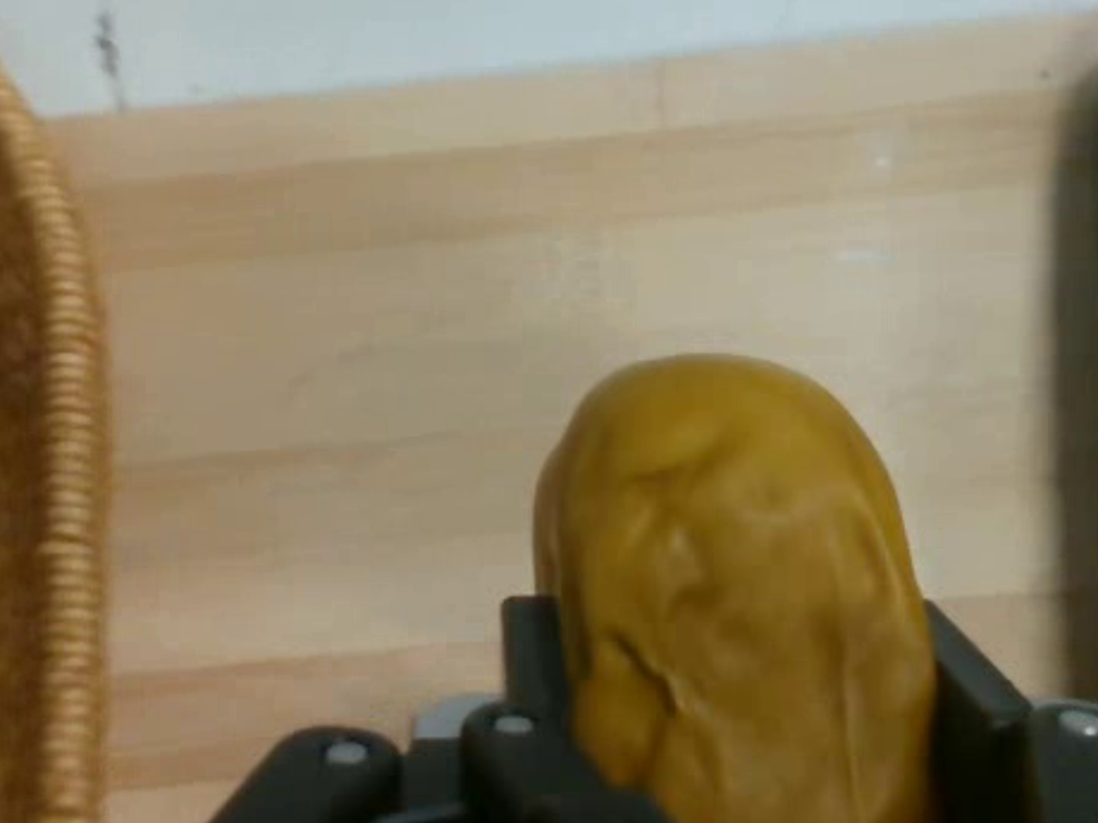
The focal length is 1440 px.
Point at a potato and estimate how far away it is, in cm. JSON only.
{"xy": [748, 616], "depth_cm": 14.9}
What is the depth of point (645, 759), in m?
0.145
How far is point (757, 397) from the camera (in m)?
0.165
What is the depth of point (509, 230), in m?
0.342
